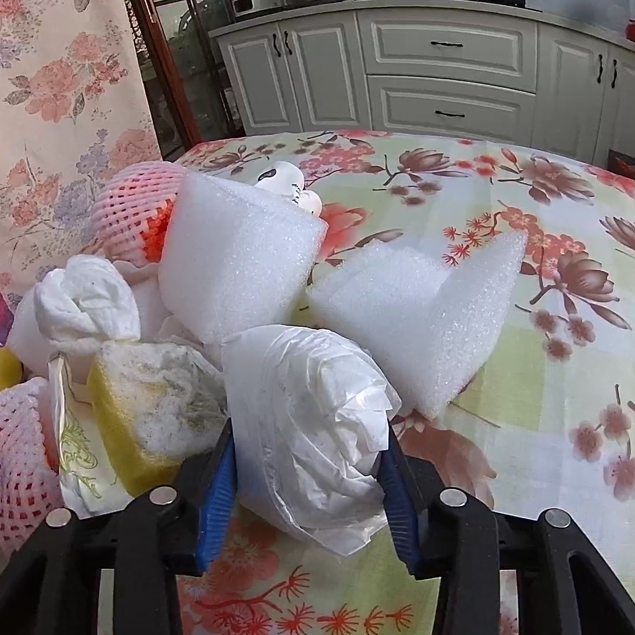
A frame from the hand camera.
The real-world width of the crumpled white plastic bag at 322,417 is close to 0.048 m.
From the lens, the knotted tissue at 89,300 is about 0.133 m away.
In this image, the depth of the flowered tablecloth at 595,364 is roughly 0.138 m.
